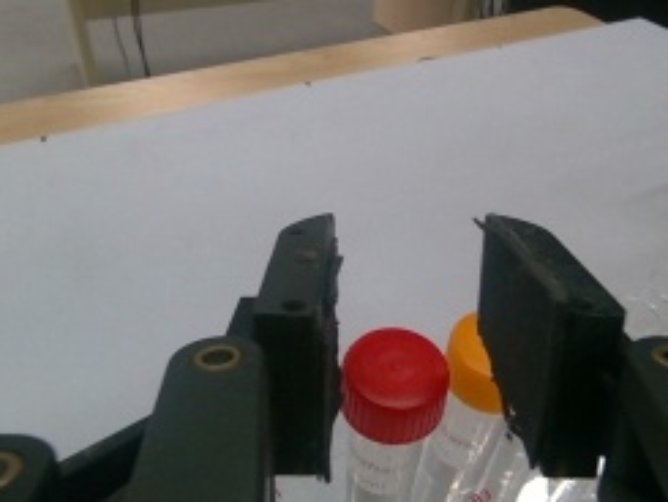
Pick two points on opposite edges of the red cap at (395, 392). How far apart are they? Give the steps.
Physical size ≈ 1.9 cm
Edge pixels: (392, 443), (399, 329)
Apparent size = sqrt((399 - 392)^2 + (443 - 329)^2) = 114 px
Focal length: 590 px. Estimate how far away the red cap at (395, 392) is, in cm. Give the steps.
Depth = focal length * physical size / apparent size = 590 * 1.9 / 114 = 9.8 cm
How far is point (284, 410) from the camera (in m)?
0.08
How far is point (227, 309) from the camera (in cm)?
29.4
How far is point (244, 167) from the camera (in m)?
0.39
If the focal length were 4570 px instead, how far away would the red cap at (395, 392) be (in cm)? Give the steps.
Depth = focal length * physical size / apparent size = 4570 * 1.9 / 114 = 76.2 cm
